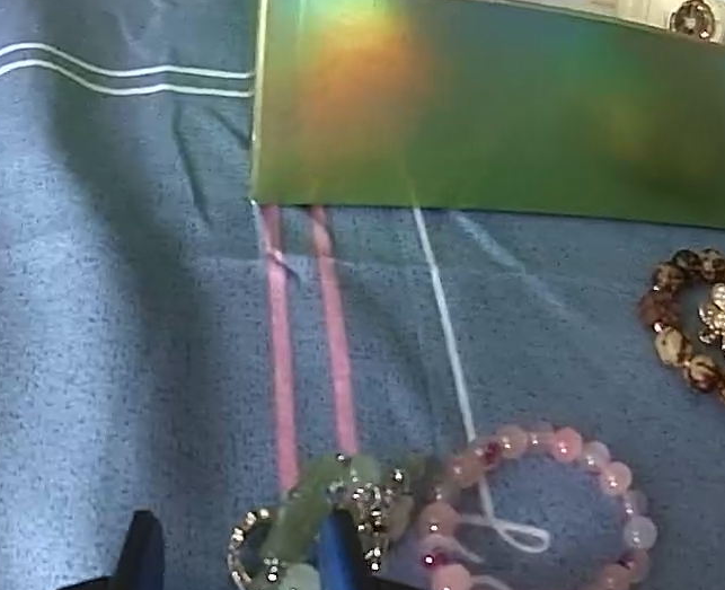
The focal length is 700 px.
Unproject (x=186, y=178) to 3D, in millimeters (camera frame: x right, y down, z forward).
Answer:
(-53, -37, 208)

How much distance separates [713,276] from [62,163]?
212mm

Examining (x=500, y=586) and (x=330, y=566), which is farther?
(x=500, y=586)

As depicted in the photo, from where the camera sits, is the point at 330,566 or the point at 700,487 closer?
the point at 330,566

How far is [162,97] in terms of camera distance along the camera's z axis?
0.774ft

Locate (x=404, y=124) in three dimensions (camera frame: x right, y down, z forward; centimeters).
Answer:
(1.2, -4.6, 18.6)

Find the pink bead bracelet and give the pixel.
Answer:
(537,529)

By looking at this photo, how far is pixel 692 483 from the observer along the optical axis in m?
0.165

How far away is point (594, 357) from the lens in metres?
0.187

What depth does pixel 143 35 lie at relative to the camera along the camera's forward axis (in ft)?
0.868

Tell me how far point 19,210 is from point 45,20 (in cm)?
12.1

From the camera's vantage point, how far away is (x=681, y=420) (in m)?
0.178

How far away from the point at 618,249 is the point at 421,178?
0.071 metres

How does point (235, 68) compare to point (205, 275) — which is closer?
point (205, 275)

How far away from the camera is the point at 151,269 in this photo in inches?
7.05

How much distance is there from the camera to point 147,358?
16.1 centimetres

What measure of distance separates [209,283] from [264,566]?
0.080 metres

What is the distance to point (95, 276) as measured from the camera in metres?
0.171
